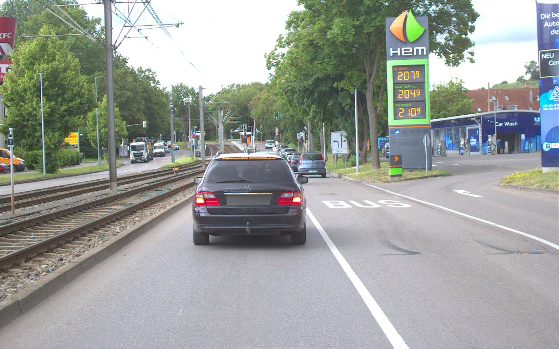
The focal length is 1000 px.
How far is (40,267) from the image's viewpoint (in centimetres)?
1261

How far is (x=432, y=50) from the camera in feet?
159

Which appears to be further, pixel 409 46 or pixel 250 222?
pixel 409 46

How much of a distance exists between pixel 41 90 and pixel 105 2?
44.4 metres

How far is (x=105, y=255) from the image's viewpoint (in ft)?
44.2

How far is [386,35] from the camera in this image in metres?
52.3

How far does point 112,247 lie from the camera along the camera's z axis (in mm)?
14612

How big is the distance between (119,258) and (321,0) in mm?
38563

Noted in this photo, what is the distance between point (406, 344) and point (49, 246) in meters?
9.69

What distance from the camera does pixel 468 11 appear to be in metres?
52.5

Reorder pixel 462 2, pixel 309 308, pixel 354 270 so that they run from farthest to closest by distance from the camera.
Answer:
pixel 462 2, pixel 354 270, pixel 309 308

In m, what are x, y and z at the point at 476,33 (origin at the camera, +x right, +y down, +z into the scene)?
(10.56, -7.23, 52.96)

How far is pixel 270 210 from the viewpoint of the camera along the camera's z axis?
1450 cm

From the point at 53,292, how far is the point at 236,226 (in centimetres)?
460

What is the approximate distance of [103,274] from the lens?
12371 mm

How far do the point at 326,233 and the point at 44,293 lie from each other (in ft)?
30.8

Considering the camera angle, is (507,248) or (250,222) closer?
(250,222)

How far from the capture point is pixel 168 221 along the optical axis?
21.1m

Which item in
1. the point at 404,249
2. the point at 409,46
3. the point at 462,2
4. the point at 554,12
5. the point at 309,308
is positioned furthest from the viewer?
the point at 462,2

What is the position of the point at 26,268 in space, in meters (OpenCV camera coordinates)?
(-3.14, 1.22, 12.48)

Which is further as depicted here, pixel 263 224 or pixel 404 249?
pixel 404 249

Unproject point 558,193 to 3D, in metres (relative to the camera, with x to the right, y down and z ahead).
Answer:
(8.30, 0.66, 29.49)

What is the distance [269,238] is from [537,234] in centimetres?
564
